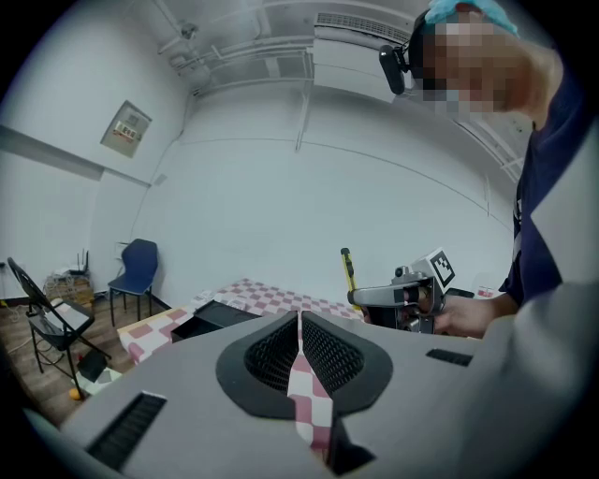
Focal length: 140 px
| camera range to the spot at (175, 166) (feet) | 4.4 |
| the spot at (297, 267) camera range (feet) | 3.9 |
| real distance the spot at (175, 166) to the spot at (239, 181) (feet) | 3.5 |
| measured depth of the spot at (239, 181) (feet) | 4.1 |
| depth of the spot at (387, 133) (feet) | 3.7 |
| lens-to-spot at (417, 145) distance (feet) | 3.6 |
